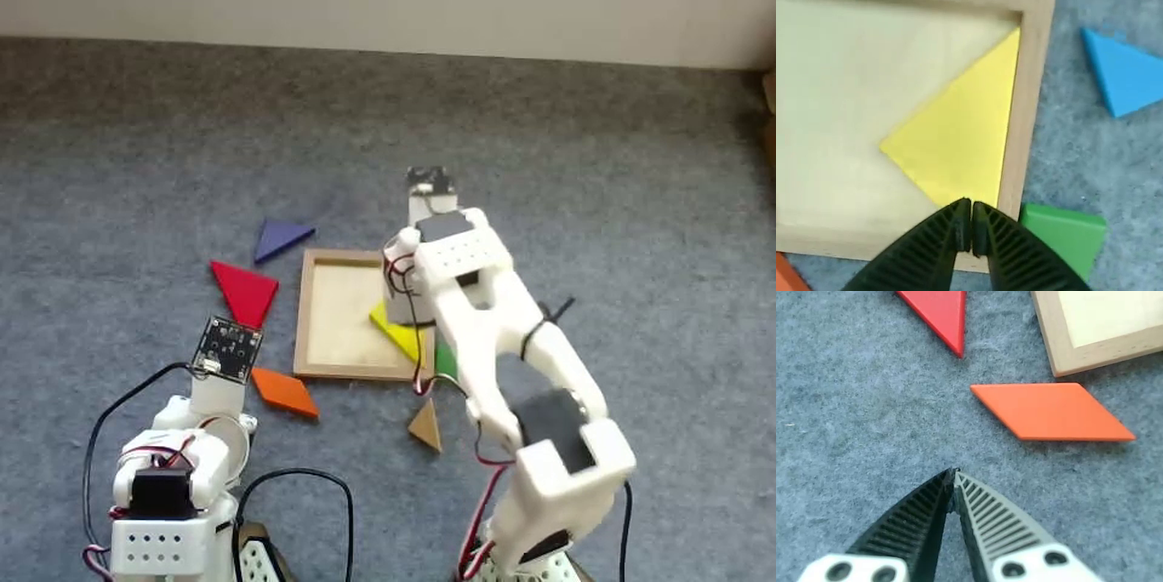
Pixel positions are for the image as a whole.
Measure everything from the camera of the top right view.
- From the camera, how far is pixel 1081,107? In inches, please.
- About 5.1 inches
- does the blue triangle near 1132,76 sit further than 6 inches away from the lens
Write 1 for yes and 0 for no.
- 0
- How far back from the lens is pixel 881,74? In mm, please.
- About 132 millimetres
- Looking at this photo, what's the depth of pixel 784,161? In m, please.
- About 0.153 metres
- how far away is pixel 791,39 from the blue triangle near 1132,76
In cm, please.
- About 12.8 centimetres
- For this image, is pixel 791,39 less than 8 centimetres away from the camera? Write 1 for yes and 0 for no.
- 0
